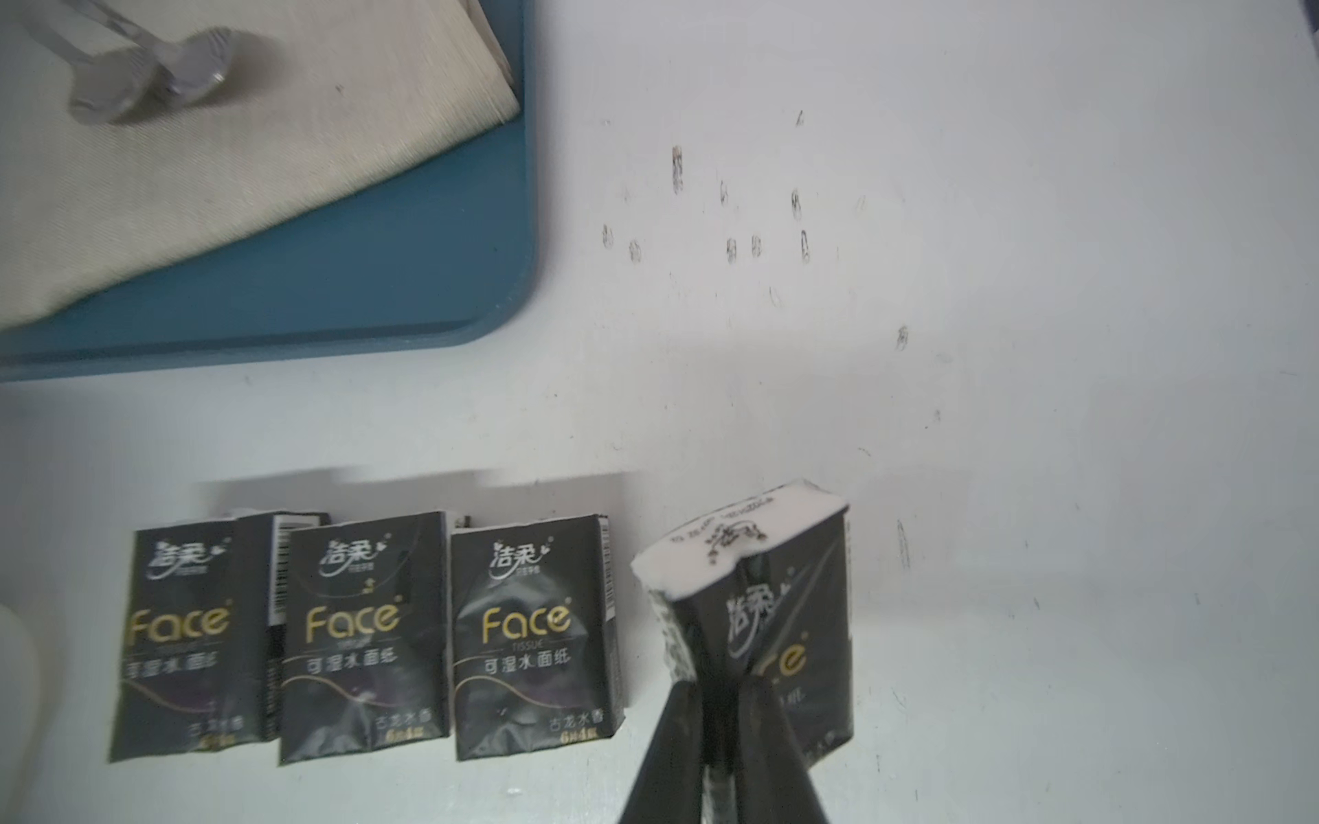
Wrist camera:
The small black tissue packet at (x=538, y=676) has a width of 49 millimetres.
